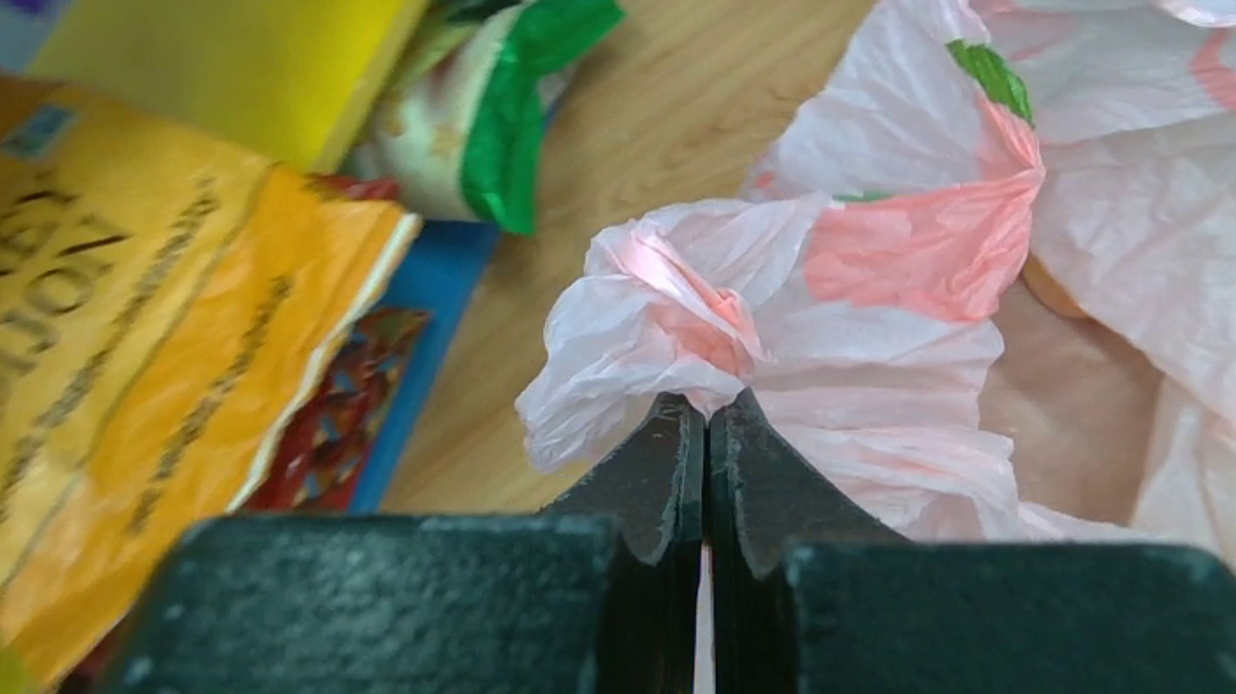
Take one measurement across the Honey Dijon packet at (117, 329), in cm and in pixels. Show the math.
True size ≈ 17.3 cm
Endpoints: (0, 643), (192, 130)
Size in pixels = √((192 - 0)² + (643 - 130)²) = 548 px
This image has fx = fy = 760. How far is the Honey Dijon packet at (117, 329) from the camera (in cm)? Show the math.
Depth = focal length × true size / size in pixels = 760 × 17.3 / 548 = 24.0 cm
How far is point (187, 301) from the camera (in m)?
0.26
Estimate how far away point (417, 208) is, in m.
0.38
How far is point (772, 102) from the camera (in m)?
0.45
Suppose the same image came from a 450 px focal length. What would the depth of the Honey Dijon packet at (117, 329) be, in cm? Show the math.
Depth = focal length × true size / size in pixels = 450 × 17.3 / 548 = 14.2 cm
